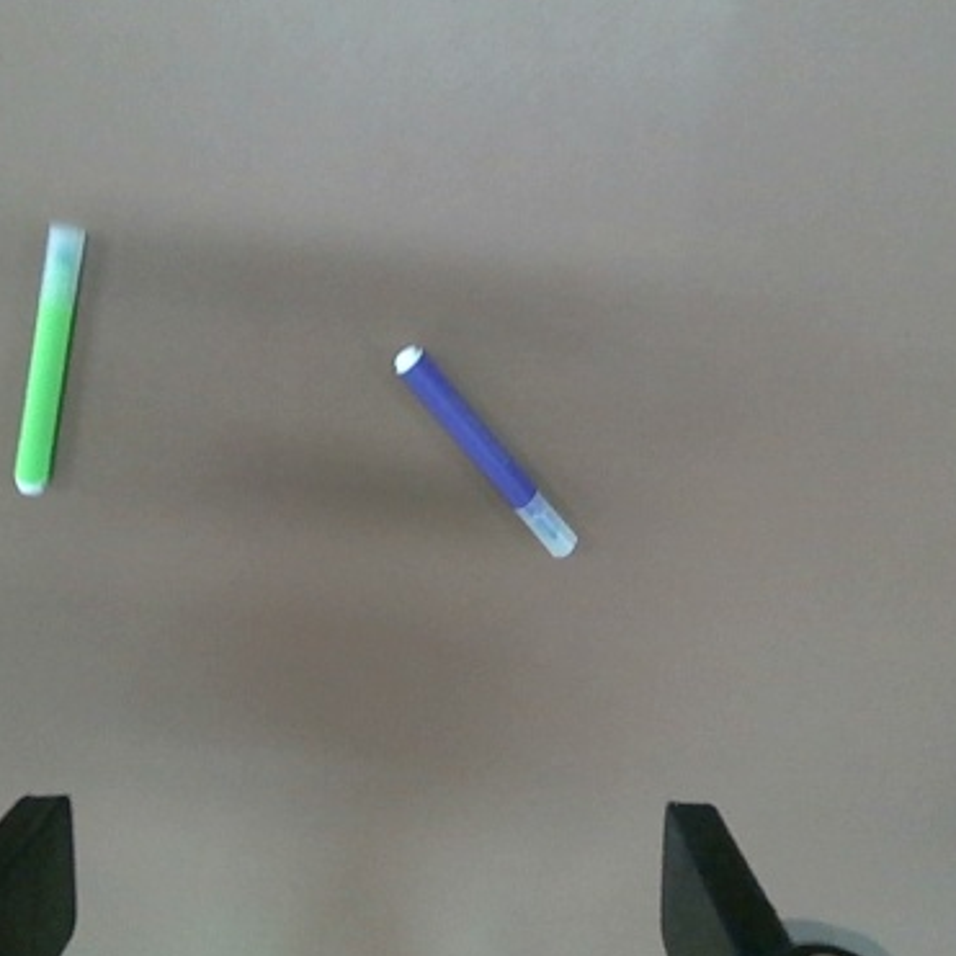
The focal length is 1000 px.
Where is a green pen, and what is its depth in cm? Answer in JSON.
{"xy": [63, 256], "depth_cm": 45.8}
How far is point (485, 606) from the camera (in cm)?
52.5
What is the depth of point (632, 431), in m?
0.492
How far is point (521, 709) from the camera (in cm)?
54.7
